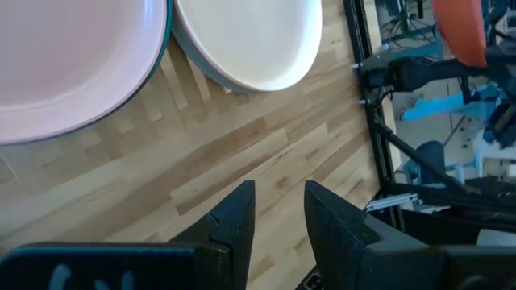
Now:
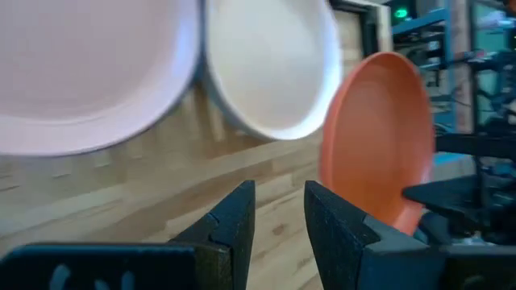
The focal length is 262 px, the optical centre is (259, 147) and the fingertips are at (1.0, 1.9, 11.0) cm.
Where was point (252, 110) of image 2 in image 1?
[235, 64]
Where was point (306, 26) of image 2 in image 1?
out of view
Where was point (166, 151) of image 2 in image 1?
[155, 119]
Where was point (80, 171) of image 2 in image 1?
[70, 151]
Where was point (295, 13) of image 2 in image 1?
out of view
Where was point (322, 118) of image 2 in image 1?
[308, 63]
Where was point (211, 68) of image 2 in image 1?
[185, 26]
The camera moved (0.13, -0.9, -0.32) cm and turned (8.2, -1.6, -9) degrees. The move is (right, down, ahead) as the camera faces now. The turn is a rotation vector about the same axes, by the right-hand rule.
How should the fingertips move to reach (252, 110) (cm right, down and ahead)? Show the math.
Same point in image 1: (235, 64)
Lens distortion: small
Without the rotation = (235, 64) rotated by (-8.2, 1.6, 9) degrees = (253, 102)
Parallax in y = 102 − 110 = -8 px, too small to triangulate
Depth by eye ≈ 25.6 cm
Right of the camera = (x − centre x) × depth ÷ focal length = (252 − 259) × 25.6 ÷ 262 = -0.7 cm
Down from the camera = (y − centre y) × depth ÷ focal length = (110 − 147) × 25.6 ÷ 262 = -3.6 cm
Offset = (right, down, depth) − fingertips = (-0.7, -3.6, 25.6) − (1.0, 1.9, 11.0) = (-1.7, -5.5, 14.6) cm
Between the fingers? no
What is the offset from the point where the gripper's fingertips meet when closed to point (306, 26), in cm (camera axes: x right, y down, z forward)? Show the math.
Same point in image 1: out of view, so can't triangulate
Depth by eye ≈ 31.3 cm
Right of the camera ≈ 5.7 cm
Down from the camera ≈ -14.6 cm
Offset = (right, down, depth) − fingertips = (5.7, -14.6, 31.3) − (1.0, 1.9, 11.0) = (4.7, -16.5, 20.3) cm
Between the fingers? no
